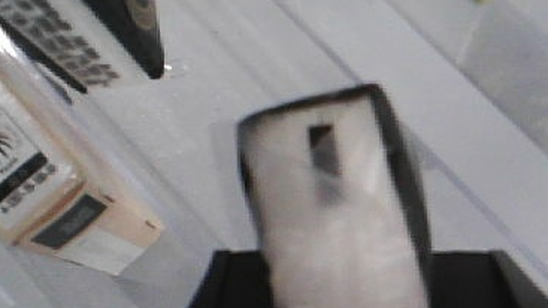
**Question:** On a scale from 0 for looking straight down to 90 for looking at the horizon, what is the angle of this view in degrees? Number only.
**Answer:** 14

